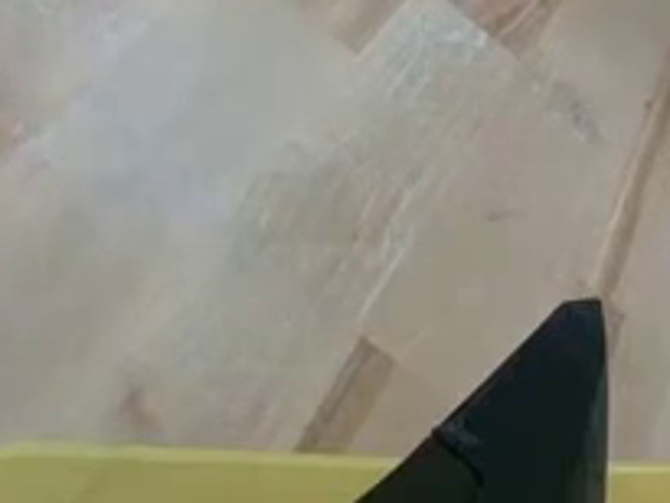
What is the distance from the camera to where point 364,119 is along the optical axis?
30.9 centimetres

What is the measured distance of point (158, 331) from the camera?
25.2 centimetres

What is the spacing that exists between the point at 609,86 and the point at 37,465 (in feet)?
0.88

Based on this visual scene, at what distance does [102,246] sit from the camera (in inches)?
10.05

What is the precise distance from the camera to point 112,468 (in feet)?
0.53

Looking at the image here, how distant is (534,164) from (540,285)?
0.145 ft

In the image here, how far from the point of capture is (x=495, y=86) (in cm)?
34.2

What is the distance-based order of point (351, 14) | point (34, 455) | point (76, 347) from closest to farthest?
1. point (34, 455)
2. point (76, 347)
3. point (351, 14)

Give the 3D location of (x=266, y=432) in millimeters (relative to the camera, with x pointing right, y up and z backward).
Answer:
(-14, -40, -251)

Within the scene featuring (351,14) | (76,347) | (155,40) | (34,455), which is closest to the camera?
(34,455)

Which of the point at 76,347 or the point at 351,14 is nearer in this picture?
the point at 76,347

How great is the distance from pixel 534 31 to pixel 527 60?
0.048 feet

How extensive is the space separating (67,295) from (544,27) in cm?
19.9

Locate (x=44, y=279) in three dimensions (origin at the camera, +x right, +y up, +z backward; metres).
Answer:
(-0.059, -0.005, -0.246)

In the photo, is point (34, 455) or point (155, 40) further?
point (155, 40)

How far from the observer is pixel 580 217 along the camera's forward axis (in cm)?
33.1

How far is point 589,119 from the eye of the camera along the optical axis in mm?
357

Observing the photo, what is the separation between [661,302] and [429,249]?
8.6 cm

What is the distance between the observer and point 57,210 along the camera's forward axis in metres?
0.26

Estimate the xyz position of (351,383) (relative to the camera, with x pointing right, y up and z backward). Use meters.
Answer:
(0.005, -0.032, -0.267)

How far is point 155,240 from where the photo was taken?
0.859 feet

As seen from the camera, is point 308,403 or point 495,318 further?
point 495,318

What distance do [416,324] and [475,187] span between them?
54mm
